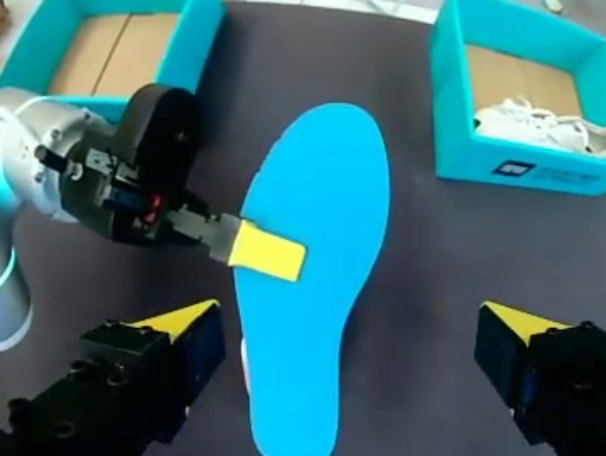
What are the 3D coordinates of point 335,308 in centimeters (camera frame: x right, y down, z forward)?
(1.8, 4.8, 20.7)

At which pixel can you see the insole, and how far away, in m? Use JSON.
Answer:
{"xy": [309, 269], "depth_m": 0.208}

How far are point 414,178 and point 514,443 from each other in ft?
1.596

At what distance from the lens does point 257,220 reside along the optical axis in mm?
216

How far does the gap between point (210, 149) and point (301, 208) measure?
0.369 metres

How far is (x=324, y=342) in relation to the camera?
0.208m

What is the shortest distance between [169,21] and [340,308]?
0.652 metres

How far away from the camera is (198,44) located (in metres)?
0.512

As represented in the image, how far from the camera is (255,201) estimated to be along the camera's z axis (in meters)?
0.218

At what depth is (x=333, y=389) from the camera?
8.30 inches

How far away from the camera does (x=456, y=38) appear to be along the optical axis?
42.9 centimetres

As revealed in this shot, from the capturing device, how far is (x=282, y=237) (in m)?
0.212

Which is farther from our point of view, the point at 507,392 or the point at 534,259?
the point at 534,259

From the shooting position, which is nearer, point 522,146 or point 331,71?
point 522,146

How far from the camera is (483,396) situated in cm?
45.7

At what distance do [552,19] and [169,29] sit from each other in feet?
2.406

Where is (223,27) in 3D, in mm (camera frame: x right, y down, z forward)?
(-162, -369, 584)

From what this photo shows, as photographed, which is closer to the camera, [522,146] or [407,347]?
[522,146]
